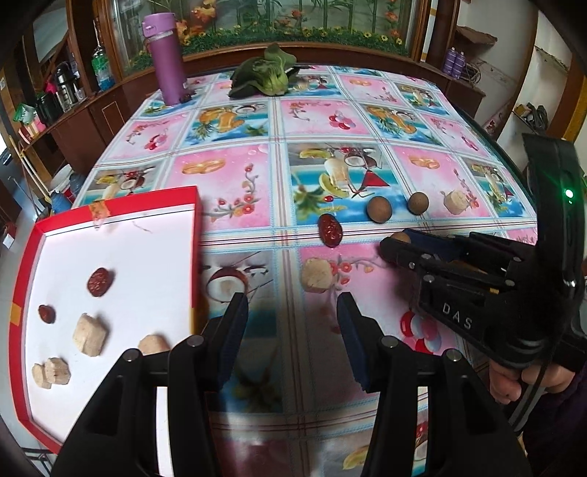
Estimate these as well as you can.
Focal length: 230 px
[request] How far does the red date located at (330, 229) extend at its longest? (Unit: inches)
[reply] close to 1.2 in
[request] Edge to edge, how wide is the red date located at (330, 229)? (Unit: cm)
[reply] Looks like 2.0 cm.
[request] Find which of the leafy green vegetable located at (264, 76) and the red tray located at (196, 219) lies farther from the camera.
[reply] Farther: the leafy green vegetable
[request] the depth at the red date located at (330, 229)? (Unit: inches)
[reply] The camera is 7.0 in from the red date located at (330, 229).
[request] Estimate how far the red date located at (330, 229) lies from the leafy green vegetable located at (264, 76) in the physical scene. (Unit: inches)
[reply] It's about 12.5 in.
